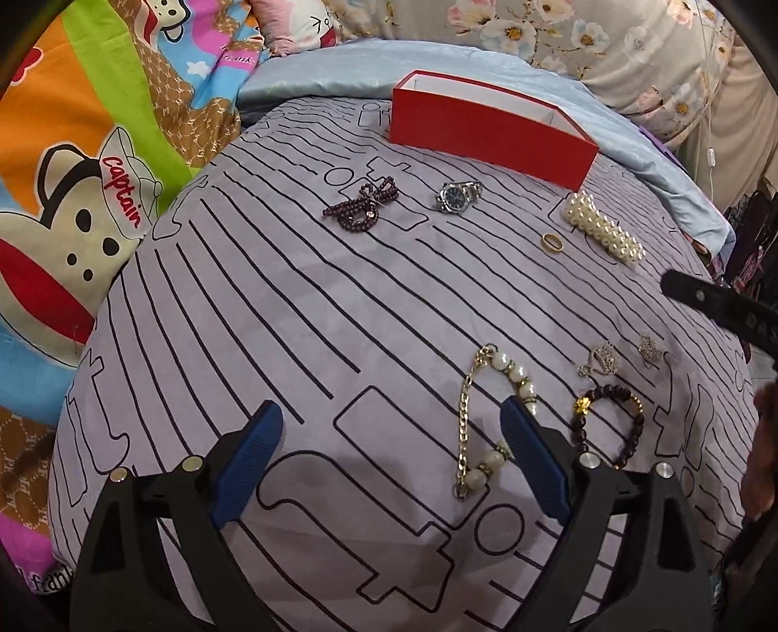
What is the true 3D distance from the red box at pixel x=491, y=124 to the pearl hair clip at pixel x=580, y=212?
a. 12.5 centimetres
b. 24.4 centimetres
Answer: a
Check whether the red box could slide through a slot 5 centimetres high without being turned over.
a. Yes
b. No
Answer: b
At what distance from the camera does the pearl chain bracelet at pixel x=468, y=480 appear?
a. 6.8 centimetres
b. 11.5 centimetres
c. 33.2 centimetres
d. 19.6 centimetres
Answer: b
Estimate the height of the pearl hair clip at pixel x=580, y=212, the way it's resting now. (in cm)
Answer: 2.7 centimetres
